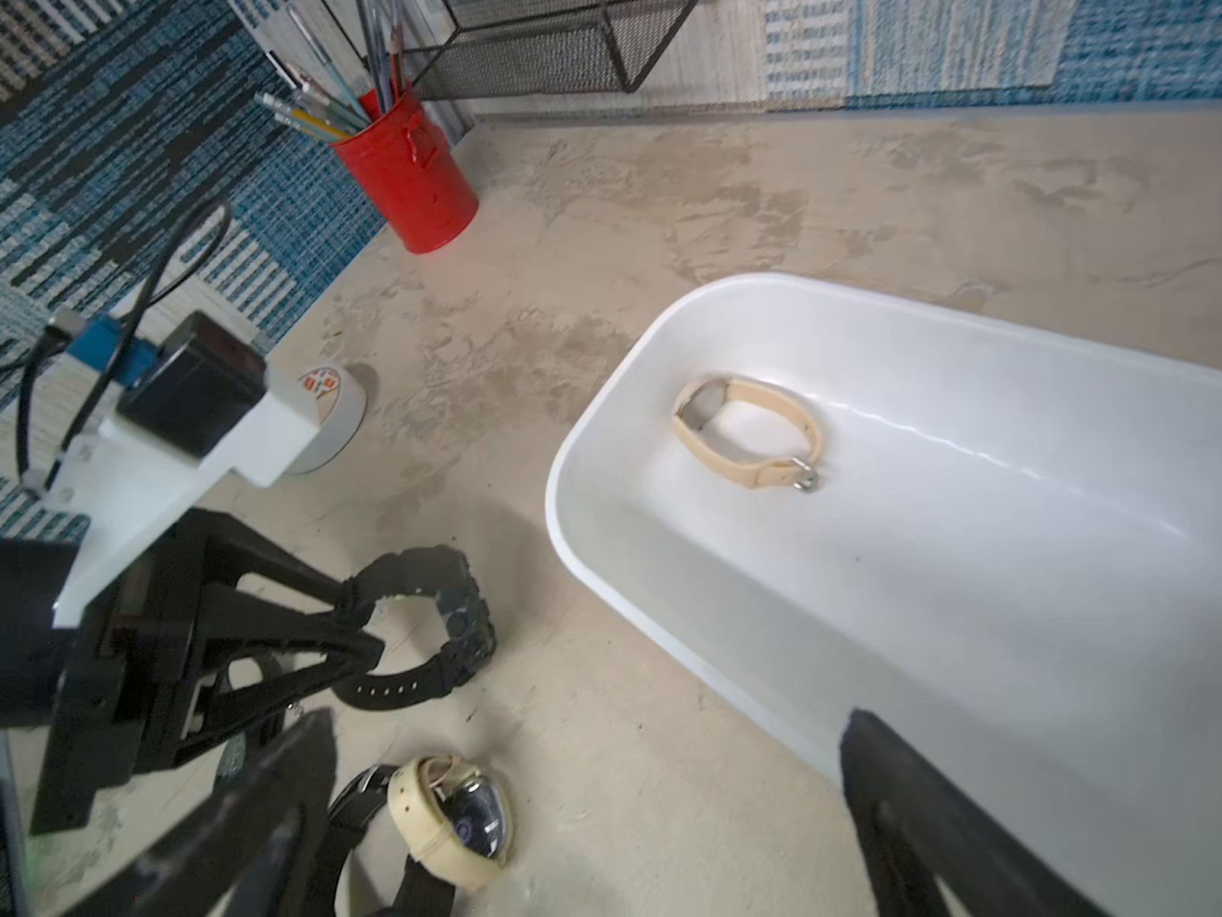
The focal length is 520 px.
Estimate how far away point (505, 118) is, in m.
0.63
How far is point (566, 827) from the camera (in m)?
0.23
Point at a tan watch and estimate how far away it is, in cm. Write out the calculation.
Location: (707, 393)
Endpoints: (672, 416), (822, 451)
Size in pixels = sqrt((822 - 672)^2 + (451 - 416)^2) = 154 px
Real size: about 7.7 cm
Distance from the camera = focal length * real size / size in pixels = 520 * 7.7 / 154 = 26.0 cm
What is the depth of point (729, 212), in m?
0.39
